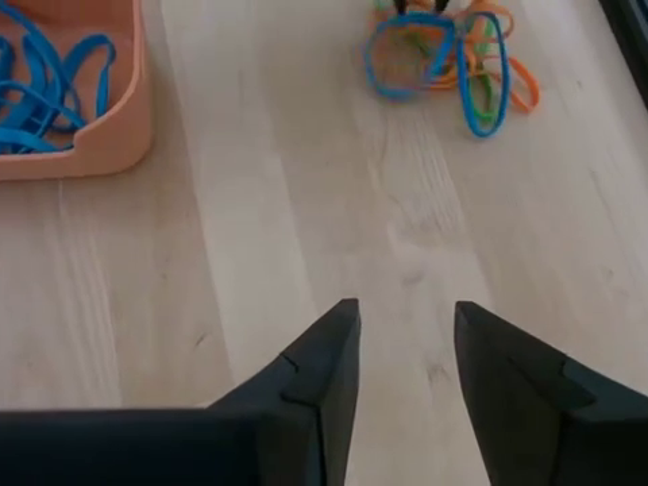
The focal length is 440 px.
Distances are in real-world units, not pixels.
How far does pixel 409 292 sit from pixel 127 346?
0.457 ft

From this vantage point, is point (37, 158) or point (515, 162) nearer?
point (37, 158)

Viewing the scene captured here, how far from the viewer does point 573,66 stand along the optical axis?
283mm

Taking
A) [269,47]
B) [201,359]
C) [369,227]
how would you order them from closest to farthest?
[201,359] < [369,227] < [269,47]

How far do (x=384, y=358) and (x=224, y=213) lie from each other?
110 mm

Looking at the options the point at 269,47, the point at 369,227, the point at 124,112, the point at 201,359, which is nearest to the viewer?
the point at 124,112

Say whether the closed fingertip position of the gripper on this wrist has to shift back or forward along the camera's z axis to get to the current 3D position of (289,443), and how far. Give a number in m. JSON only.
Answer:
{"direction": "back", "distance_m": 0.065}

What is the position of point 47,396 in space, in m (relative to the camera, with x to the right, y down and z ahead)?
(-0.120, 0.067, 0.202)

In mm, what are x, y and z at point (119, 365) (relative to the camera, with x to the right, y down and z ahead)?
(-93, 56, 208)

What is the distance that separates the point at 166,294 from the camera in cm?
21.9

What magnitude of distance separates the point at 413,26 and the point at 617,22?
0.154m

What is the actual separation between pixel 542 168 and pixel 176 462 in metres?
0.274

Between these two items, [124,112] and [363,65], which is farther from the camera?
[363,65]

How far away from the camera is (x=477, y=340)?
0.086 metres

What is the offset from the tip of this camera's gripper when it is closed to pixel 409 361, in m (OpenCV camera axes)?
(0.023, 0.041, 0.113)

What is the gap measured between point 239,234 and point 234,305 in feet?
0.121

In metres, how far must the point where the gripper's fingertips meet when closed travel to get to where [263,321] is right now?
0.124

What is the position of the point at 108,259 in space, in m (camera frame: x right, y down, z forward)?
(-0.103, 0.008, 0.221)

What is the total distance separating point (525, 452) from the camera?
0.067 m

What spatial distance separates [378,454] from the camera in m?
0.207

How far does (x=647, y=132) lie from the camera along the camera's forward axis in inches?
10.78

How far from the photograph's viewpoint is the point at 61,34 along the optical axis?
9.58 inches

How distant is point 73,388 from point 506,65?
0.288 metres

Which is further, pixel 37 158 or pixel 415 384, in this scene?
pixel 415 384

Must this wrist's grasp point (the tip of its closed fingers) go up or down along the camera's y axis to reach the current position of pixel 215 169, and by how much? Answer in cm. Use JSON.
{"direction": "up", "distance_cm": 5.8}

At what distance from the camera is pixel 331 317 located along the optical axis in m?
0.093

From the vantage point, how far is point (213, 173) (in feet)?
0.780
